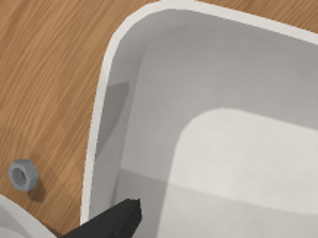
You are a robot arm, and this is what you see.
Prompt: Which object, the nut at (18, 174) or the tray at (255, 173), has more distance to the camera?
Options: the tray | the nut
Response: the nut

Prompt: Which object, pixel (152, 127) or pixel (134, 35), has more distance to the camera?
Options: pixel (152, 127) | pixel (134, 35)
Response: pixel (152, 127)

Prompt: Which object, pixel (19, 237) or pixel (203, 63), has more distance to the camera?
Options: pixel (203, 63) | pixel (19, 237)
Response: pixel (19, 237)

